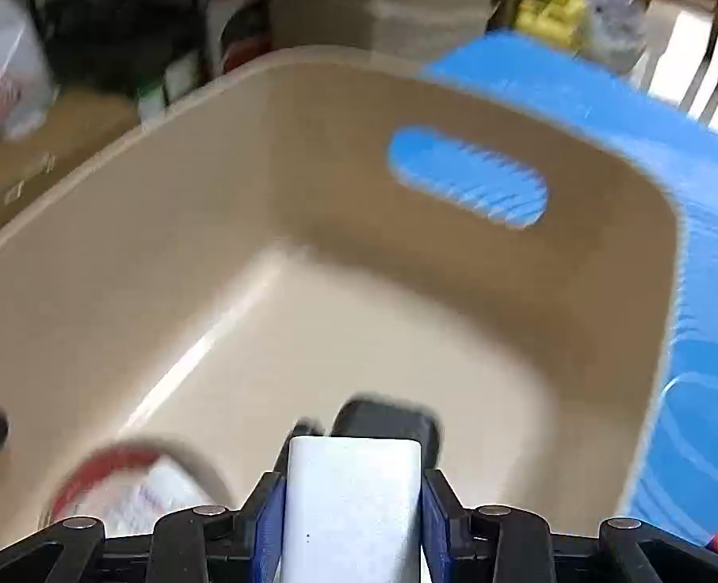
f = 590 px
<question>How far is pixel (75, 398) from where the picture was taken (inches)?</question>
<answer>9.2in.</answer>
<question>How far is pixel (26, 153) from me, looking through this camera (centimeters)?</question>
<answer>82.2cm.</answer>
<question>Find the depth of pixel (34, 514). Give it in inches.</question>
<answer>8.6in.</answer>
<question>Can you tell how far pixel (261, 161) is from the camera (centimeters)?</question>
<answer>29.5cm.</answer>
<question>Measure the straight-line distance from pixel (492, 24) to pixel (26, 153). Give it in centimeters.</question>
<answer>97.3cm.</answer>
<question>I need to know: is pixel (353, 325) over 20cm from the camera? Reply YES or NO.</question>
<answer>YES.</answer>
